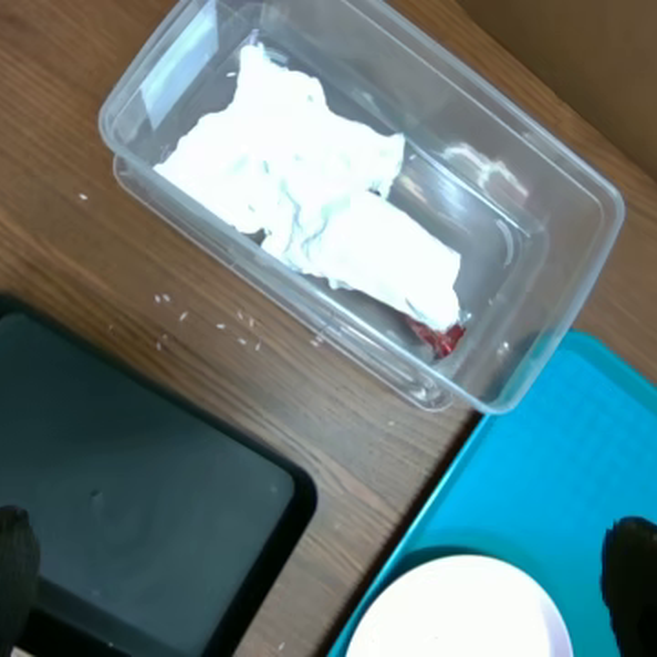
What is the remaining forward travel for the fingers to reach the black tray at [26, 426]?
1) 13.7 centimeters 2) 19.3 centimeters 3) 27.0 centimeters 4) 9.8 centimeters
3)

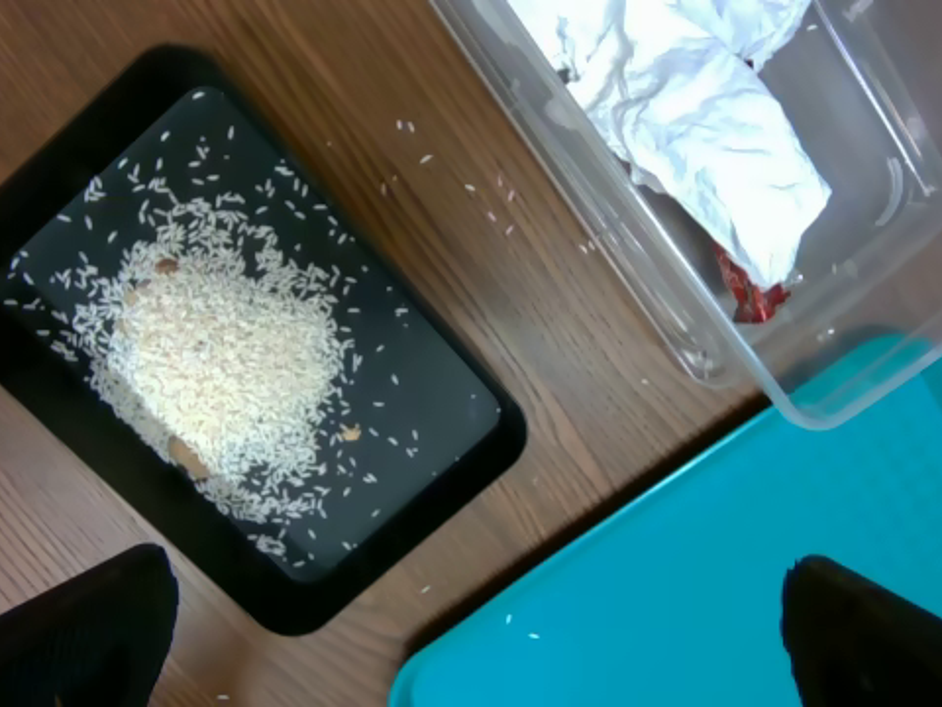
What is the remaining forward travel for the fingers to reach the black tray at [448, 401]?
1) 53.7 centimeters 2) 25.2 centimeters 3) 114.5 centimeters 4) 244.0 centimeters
2)

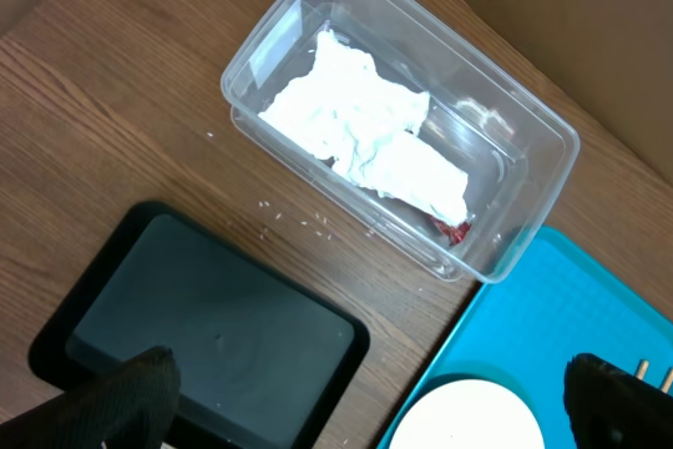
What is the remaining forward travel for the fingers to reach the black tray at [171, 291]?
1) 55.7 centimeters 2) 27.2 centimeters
2)

